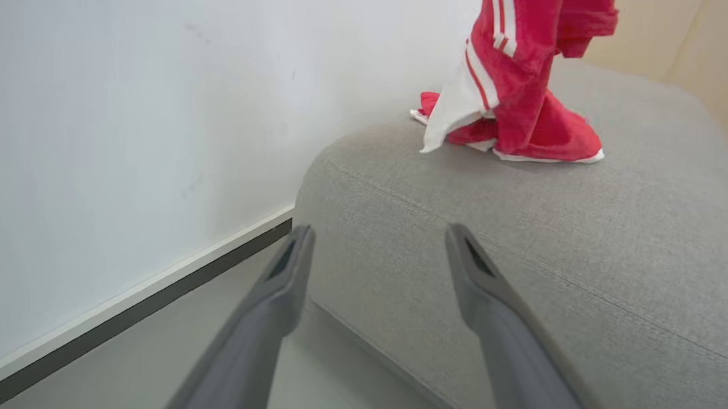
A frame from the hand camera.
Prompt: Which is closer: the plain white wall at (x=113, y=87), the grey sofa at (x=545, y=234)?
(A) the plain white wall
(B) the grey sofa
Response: (B) the grey sofa

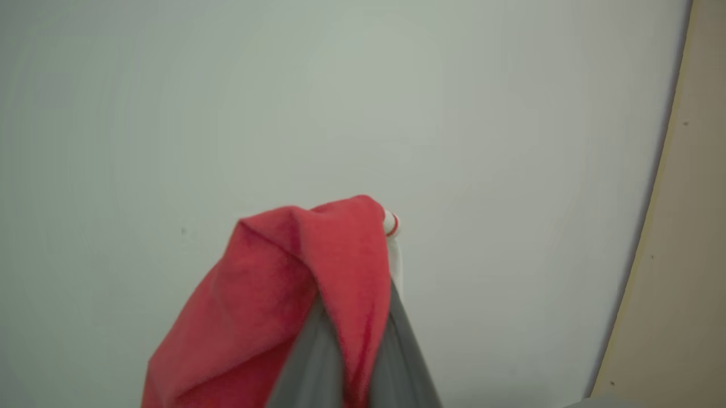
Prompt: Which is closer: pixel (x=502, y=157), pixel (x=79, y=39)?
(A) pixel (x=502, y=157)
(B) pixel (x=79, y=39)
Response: (B) pixel (x=79, y=39)

